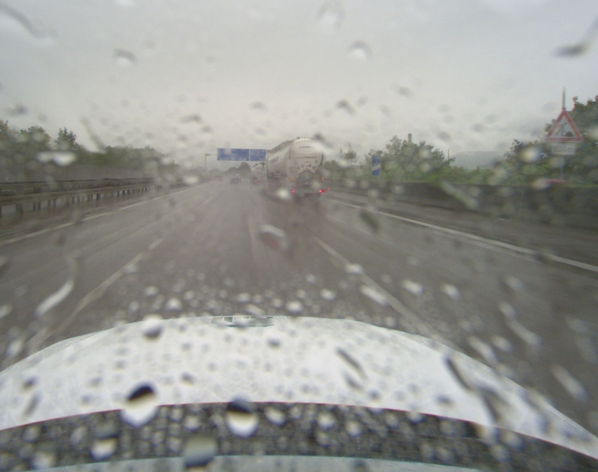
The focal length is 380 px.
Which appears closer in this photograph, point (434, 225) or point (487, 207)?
point (434, 225)

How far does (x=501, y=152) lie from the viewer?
13828 mm

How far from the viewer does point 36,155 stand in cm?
1042

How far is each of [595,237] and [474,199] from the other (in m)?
4.33

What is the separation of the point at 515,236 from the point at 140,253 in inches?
480

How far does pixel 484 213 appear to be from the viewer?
15930 mm

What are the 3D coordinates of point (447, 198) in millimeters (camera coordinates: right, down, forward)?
(6661, -1846, 18809)

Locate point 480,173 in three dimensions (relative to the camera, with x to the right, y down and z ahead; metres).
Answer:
(9.92, -3.61, 22.92)

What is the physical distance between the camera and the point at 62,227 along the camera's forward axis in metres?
10.8

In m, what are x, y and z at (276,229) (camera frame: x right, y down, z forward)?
(-1.42, -0.38, 21.46)

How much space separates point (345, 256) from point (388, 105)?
23.6m

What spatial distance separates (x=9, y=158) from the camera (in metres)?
10.1

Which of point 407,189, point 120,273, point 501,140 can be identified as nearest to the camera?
point 120,273

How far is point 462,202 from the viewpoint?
17.6 m

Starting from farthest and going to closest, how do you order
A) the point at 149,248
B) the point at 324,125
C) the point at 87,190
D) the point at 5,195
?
1. the point at 324,125
2. the point at 87,190
3. the point at 5,195
4. the point at 149,248

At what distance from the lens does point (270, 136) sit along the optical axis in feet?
68.3

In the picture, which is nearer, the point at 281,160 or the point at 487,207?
the point at 487,207

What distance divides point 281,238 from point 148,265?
50.2 feet

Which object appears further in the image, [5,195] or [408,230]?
[408,230]

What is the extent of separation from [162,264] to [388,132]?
25.3 metres

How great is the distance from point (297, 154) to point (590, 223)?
12.4 metres

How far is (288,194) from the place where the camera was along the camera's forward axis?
21.3 m

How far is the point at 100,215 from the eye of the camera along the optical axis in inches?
540
